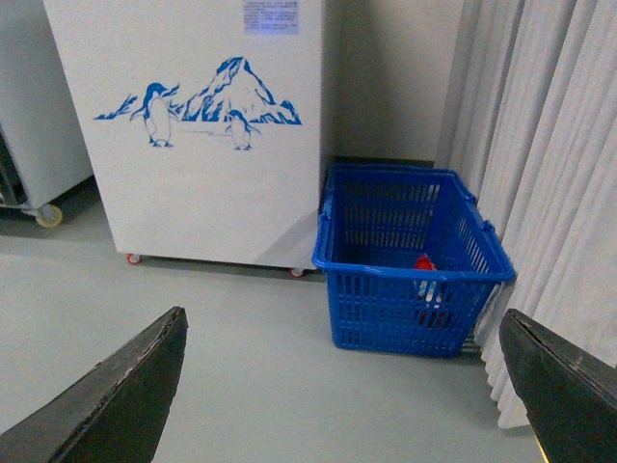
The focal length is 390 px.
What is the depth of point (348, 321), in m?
0.763
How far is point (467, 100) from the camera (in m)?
0.872
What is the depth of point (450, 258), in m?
0.881
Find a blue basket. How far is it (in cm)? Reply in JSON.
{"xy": [386, 309], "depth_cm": 73.5}
